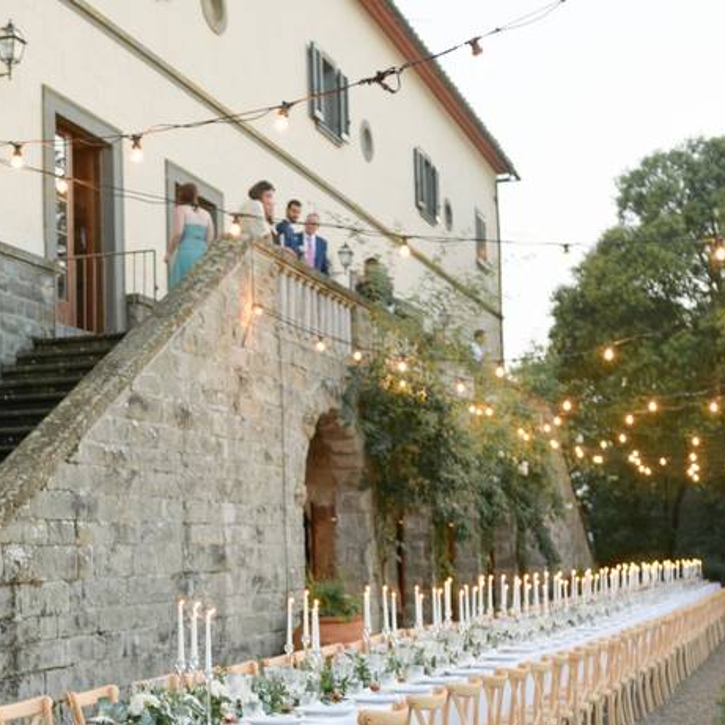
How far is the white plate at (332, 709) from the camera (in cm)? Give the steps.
Edge pixels: (300, 711), (357, 707)
Actual size ≈ 28.3 cm
Apparent size = √((357 − 300)² + (711 − 707)²) = 57 px
Focal length ≈ 1280 px
Depth = focal length × actual size ÷ apparent size = 1280 × 28.3 ÷ 57 = 635.5 cm
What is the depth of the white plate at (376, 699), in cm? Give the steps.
Edge pixels: (352, 699), (400, 698)
Actual size ≈ 25.5 cm
Apparent size = √((400 − 352)² + (699 − 698)²) = 48 px
Depth = focal length × actual size ÷ apparent size = 1280 × 25.5 ÷ 48 = 680.0 cm
